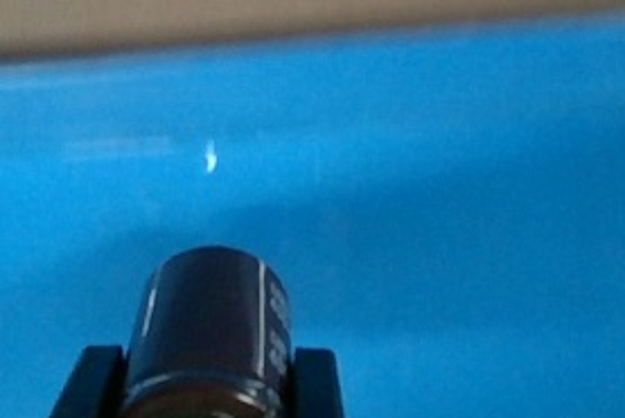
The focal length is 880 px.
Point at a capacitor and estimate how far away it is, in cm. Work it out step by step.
Pixel: (201, 387)
Edges: (123, 391), (292, 397)
Size in the image = √((292 − 123)² + (397 − 391)²) = 169 px
Physical size ≈ 2.7 cm
Depth = focal length × physical size ÷ size in the image = 880 × 2.7 ÷ 169 = 14.1 cm
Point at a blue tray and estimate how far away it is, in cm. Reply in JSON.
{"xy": [544, 224], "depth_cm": 19.4}
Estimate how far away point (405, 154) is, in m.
0.190
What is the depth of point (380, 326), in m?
0.201
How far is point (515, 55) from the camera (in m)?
0.155
